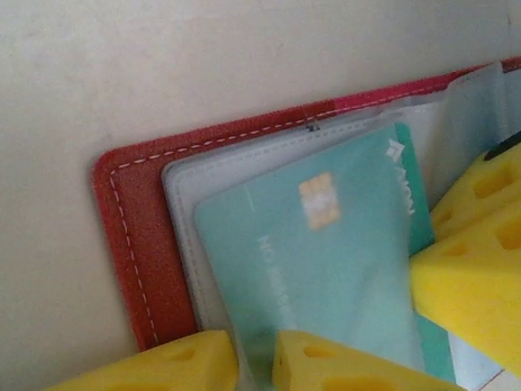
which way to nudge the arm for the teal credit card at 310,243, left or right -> right
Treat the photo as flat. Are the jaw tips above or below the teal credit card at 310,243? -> below
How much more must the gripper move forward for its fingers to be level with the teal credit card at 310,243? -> 1.2 cm
